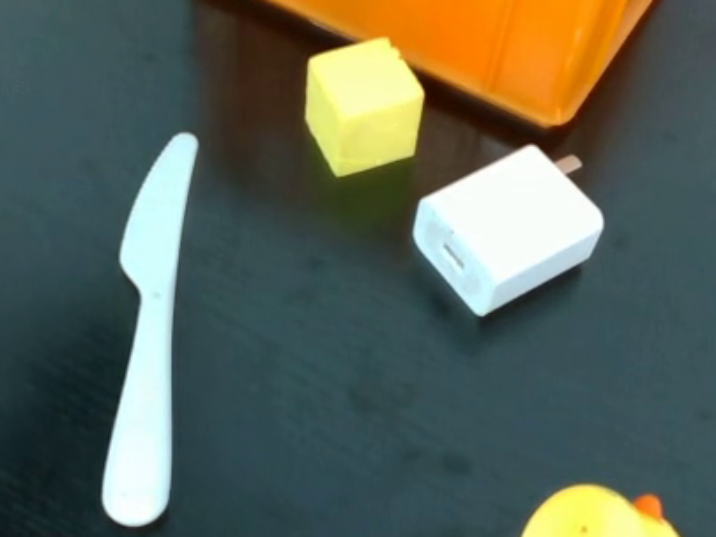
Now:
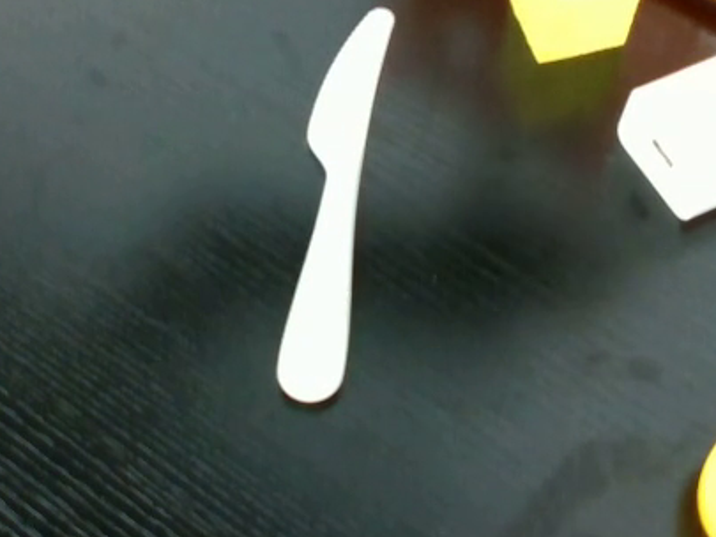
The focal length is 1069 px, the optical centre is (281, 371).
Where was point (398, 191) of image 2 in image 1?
[212, 308]
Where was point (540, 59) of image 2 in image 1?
[337, 172]
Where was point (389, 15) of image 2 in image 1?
[193, 139]
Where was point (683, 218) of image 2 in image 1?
[480, 314]
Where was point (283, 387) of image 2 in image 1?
[109, 514]
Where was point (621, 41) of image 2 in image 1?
[411, 152]
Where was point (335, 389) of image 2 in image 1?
[161, 510]
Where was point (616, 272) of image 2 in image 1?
[423, 371]
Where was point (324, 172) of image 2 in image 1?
[139, 295]
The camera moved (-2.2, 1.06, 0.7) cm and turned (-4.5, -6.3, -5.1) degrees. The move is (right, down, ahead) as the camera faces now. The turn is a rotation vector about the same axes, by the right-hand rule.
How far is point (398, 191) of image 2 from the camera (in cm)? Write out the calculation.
Match in image 1: (212, 308)
Lens distortion: small
Corrected for the turn = (212, 308) rotated by (4.5, 6.3, 5.1) degrees = (339, 223)
Parallax in x = 339 - 398 = -59 px
Pixels from centre = 339 - 281 = 58 px
Depth = (focal length · move right - pixels from centre · move ahead) / parallax = (1069 · (-2.2) - 58 · 0.7) / (-59) = (-2351.8 - 40.6) / (-59) = -2392.4 / (-59) = 40.5 cm
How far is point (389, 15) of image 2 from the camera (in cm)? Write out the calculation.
Match in image 1: (193, 139)
Lens distortion: small
Corrected for the turn = (193, 139) rotated by (4.5, 6.3, 5.1) degrees = (335, 48)
Parallax in x = 335 - 389 = -54 px
Pixels from centre = 335 - 281 = 54 px
Depth = (focal length · move right - pixels from centre · move ahead) / parallax = (1069 · (-2.2) - 54 · 0.7) / (-54) = (-2351.8 - 37.8) / (-54) = -2389.6 / (-54) = 44.3 cm
